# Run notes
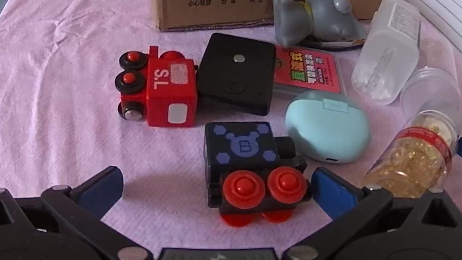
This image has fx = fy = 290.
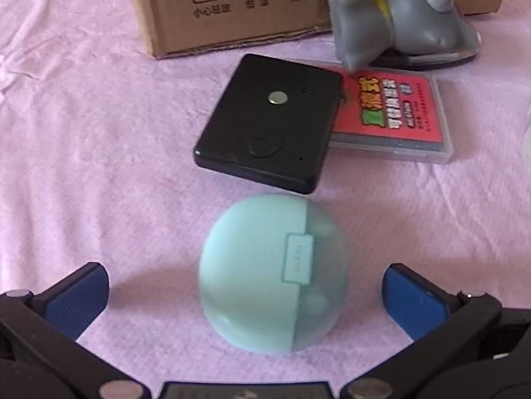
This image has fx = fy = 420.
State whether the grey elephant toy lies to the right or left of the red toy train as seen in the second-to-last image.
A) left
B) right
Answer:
B
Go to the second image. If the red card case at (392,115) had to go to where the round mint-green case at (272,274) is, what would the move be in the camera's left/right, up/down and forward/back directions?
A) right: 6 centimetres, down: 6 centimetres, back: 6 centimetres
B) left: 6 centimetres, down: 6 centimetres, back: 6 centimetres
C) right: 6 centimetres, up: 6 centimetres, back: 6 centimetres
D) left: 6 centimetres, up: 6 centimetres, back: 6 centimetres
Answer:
B
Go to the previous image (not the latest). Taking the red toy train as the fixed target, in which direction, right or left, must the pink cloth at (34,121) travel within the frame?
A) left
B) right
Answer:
B
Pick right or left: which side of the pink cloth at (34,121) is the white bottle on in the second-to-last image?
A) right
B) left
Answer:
A
